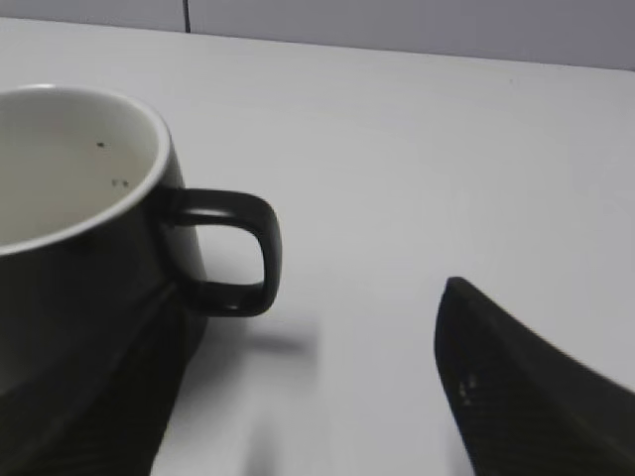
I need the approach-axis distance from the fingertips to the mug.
Around 1.0 cm.
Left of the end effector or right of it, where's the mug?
Left.
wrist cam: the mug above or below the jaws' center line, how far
Up by 2.5 cm.
